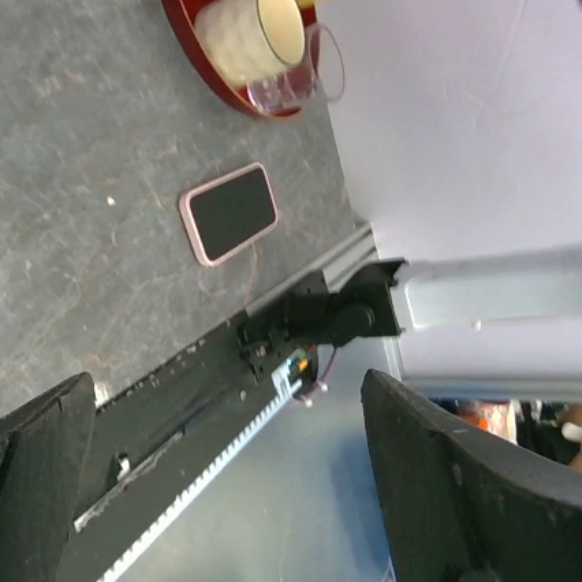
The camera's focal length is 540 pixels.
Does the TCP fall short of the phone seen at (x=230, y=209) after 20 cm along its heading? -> Yes
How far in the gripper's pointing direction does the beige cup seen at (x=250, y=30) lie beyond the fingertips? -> The axial distance from the jaws to the beige cup seen at (x=250, y=30) is 43.4 cm.
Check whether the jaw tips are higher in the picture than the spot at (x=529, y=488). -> Yes.
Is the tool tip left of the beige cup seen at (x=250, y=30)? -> Yes
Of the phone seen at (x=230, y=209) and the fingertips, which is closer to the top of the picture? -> The phone seen at (x=230, y=209) is closer to the top edge than the fingertips.
